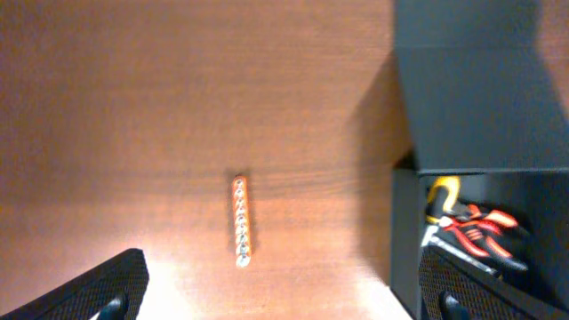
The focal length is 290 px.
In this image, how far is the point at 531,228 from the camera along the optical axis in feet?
1.32

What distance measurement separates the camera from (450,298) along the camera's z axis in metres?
0.08

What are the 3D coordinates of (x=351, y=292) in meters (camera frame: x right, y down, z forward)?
(0.096, 0.194, 0.422)

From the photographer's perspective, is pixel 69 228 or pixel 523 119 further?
pixel 69 228

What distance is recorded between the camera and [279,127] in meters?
0.40

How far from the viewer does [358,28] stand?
396 millimetres

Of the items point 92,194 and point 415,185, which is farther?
point 92,194

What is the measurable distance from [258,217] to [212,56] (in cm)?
23.2

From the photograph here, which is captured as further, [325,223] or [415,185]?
[325,223]

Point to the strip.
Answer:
(240, 220)

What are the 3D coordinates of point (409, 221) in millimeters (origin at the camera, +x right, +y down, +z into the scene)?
(151, 75, 352)

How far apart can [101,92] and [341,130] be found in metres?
0.34

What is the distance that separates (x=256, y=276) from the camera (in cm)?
41.8

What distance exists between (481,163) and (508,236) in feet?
0.55

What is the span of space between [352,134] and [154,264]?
0.34 meters

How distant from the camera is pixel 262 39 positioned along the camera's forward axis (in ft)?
1.29

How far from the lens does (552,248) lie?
14.58 inches

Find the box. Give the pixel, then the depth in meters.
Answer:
(481,98), 0.365 meters

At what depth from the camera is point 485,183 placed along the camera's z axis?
0.41 m
